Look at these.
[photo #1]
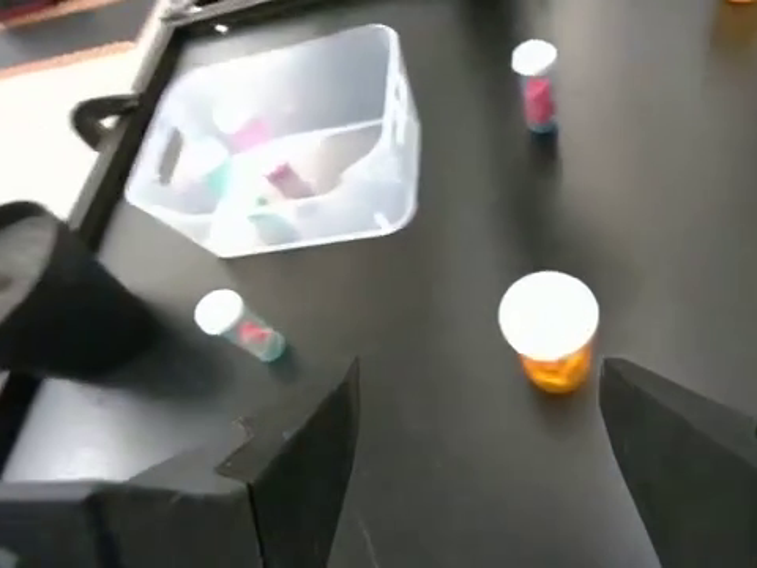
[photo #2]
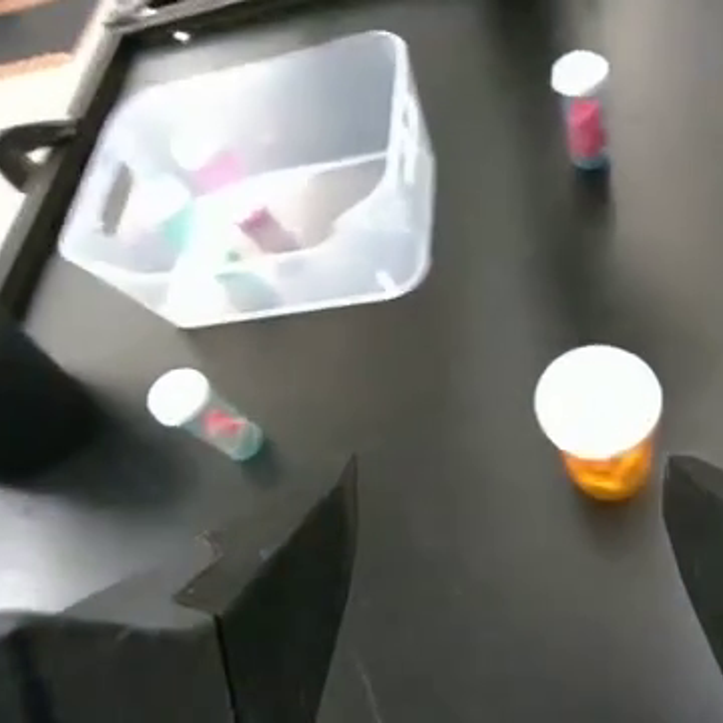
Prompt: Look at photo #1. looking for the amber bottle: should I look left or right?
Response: Right.

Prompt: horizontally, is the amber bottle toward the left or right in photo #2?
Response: Right.

